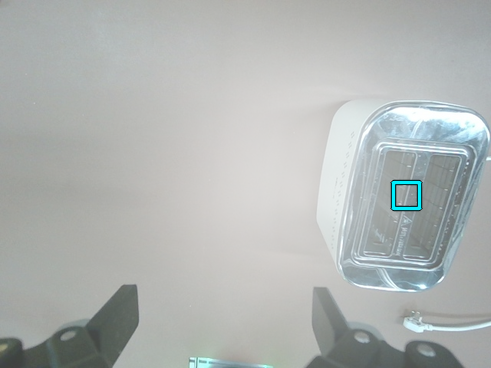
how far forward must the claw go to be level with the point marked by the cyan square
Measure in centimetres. 19.8 cm.
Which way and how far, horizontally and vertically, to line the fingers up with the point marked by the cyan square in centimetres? Right by 20.6 cm; up by 2.4 cm.
